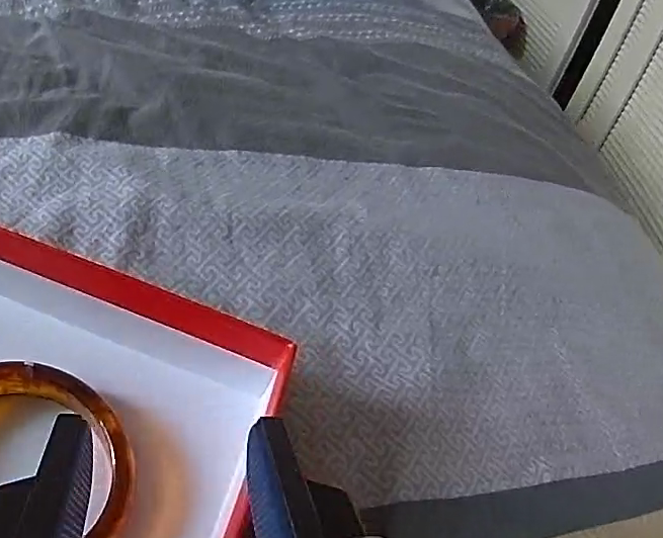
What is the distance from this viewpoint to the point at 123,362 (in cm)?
20.7

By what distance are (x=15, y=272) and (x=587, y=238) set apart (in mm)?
312

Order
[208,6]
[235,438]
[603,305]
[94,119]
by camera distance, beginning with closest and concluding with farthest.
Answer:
[235,438], [94,119], [603,305], [208,6]

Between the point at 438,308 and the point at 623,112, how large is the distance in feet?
3.585

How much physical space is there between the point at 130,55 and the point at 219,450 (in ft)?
0.808

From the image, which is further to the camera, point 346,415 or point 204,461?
point 346,415

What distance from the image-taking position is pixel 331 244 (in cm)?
27.8

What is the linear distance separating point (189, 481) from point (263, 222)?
0.122 metres

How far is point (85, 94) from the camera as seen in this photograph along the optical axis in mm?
299

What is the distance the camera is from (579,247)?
34.9cm

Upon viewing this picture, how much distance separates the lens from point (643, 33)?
1.079 meters

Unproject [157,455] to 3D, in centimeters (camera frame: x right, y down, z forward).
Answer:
(-5.5, 6.2, 19.3)

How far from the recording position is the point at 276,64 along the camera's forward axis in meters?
0.383

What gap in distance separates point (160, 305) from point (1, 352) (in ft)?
0.203

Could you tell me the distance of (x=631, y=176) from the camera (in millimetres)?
1137

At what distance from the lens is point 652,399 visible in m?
0.290

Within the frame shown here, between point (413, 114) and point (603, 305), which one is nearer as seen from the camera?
point (603, 305)

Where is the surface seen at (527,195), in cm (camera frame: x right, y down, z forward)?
(12.0, -4.3, 36.2)

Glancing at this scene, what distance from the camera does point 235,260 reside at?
25.3cm

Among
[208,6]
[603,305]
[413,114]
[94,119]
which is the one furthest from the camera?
[208,6]

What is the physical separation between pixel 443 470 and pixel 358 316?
0.073 m

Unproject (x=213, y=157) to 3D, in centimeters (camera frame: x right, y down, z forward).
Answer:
(-5.6, -5.4, 29.3)

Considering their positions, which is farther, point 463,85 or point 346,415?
point 463,85
